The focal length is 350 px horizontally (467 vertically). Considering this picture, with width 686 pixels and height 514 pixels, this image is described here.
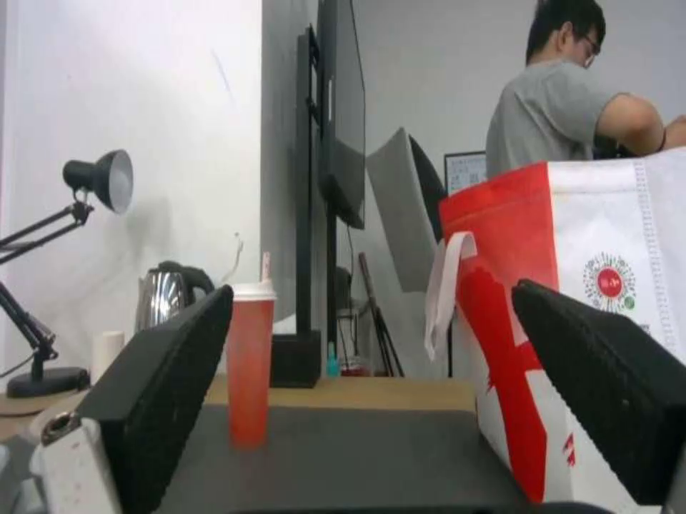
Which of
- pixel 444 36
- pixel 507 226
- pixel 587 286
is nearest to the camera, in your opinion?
pixel 587 286

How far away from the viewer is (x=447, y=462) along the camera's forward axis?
1.571 ft

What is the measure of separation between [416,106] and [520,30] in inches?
38.39

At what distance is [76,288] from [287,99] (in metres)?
0.808

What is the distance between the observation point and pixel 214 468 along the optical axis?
459 mm

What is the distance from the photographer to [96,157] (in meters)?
1.059

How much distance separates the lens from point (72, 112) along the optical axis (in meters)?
1.072

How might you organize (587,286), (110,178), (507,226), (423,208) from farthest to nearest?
(423,208), (110,178), (507,226), (587,286)

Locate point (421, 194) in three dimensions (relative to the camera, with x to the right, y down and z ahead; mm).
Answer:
(405, -252, 1796)

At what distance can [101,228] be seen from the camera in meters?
1.050

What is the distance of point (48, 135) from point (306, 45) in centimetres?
84.1

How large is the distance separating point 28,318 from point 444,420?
0.988 metres

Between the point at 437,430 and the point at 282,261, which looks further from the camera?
the point at 282,261

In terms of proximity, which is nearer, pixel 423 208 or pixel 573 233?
pixel 573 233

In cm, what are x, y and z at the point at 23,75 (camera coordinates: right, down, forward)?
(-102.3, -44.2, 109.6)

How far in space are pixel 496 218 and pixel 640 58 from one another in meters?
3.380

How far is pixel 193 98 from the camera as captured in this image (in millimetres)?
1021

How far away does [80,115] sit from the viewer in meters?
1.069

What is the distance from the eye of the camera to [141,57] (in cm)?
104.8

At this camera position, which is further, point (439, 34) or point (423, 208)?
point (439, 34)

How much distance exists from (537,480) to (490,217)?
8.47 inches

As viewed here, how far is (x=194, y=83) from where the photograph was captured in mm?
1023

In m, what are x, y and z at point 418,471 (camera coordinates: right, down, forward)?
(0.099, 0.211, 0.457)
